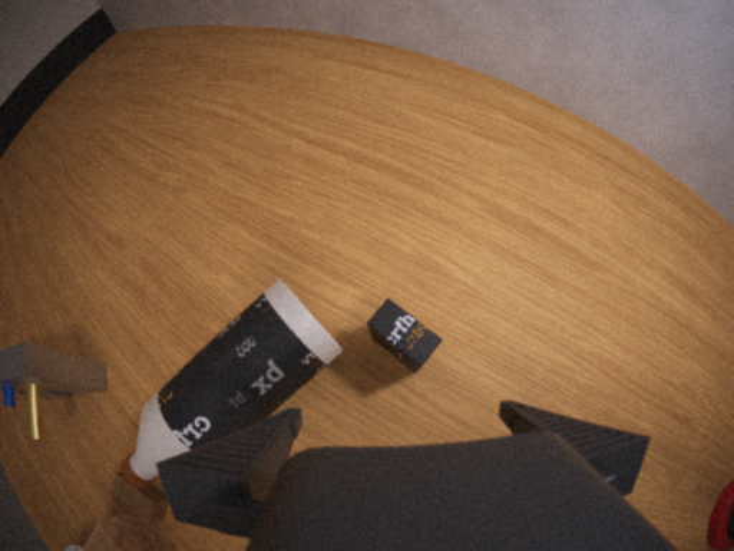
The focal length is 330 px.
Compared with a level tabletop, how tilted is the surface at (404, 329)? 0 degrees.
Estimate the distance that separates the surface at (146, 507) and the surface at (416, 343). 27.4 centimeters.
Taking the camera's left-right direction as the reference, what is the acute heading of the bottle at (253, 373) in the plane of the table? 43 degrees.
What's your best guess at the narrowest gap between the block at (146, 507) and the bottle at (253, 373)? 1.4 centimeters.
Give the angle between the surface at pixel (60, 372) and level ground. 90 degrees.
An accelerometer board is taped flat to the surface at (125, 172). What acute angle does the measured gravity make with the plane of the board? 90 degrees.
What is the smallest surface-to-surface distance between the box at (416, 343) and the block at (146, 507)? 24.4 centimeters.
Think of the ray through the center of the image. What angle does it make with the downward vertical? 22 degrees.
